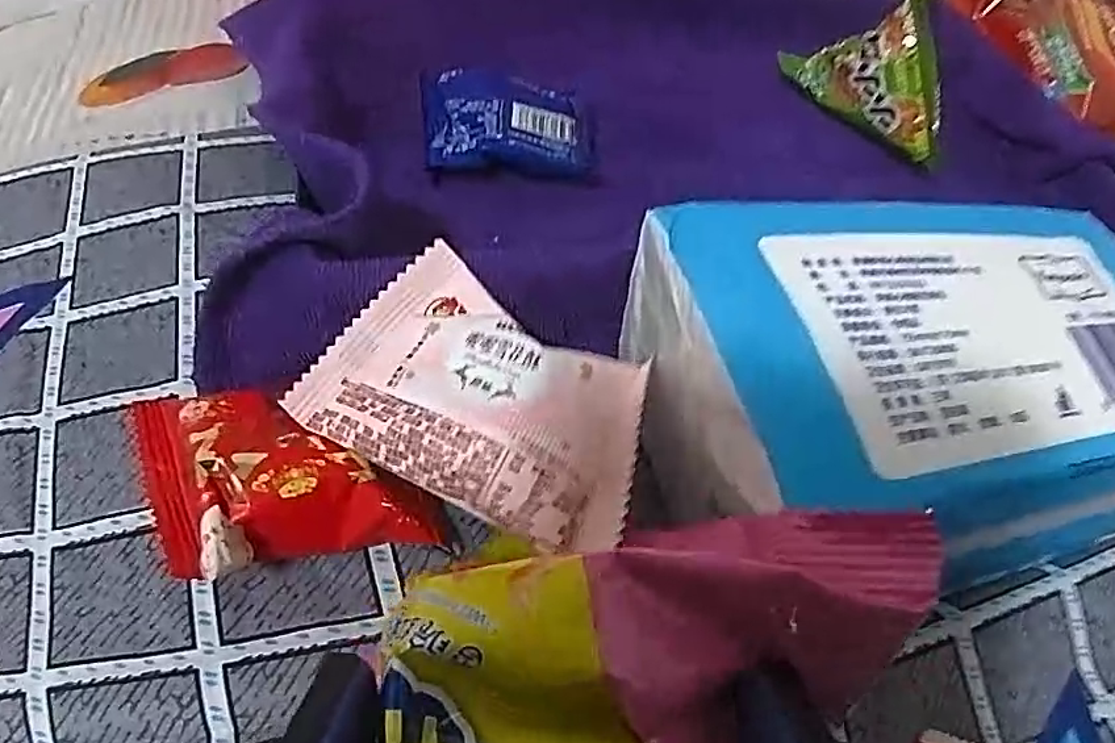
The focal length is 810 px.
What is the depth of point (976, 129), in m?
0.328
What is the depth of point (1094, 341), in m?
0.167
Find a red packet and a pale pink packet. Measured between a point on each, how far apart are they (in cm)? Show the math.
Red packet: at (245, 487), depth: about 15.9 cm
Pale pink packet: at (435, 387), depth: about 16.8 cm
Offset in the image plane: about 4.4 cm
Depth offset = 16.8 - 15.9 = 0.9 cm
Straight-line distance = sqrt(offset in the image plane^2 + depth offset^2) = sqrt(4.4^2 + 0.9^2) = 4.5 cm
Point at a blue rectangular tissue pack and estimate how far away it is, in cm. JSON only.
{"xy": [990, 368], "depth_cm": 15.5}
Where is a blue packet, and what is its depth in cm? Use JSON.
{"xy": [479, 113], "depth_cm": 24.7}
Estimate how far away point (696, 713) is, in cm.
10.6
